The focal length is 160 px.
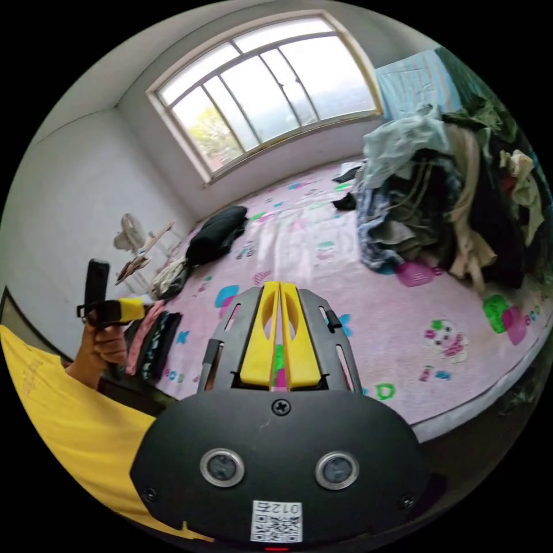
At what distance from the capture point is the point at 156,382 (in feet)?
2.211
